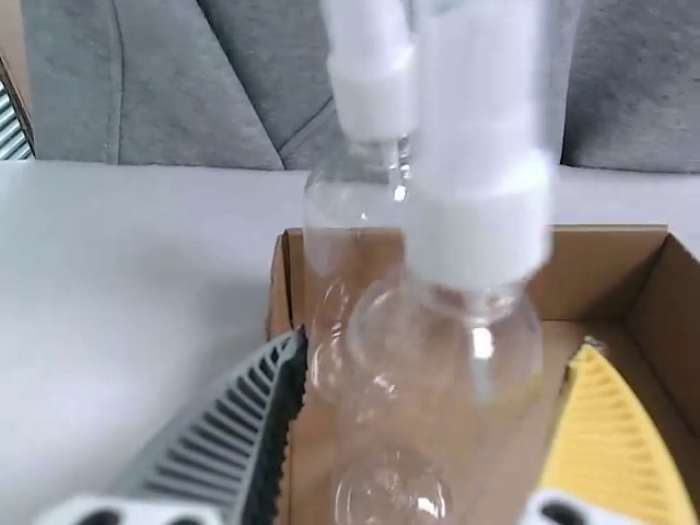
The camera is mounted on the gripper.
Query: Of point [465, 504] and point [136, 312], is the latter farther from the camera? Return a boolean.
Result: True
